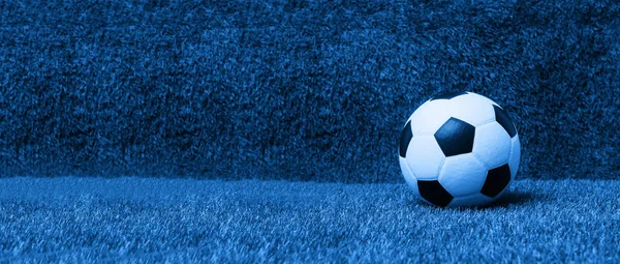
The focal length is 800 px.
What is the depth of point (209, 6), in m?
2.05
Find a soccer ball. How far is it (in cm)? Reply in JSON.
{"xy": [459, 150], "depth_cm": 141.9}
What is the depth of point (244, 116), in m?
1.99
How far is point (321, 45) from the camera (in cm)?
197.5
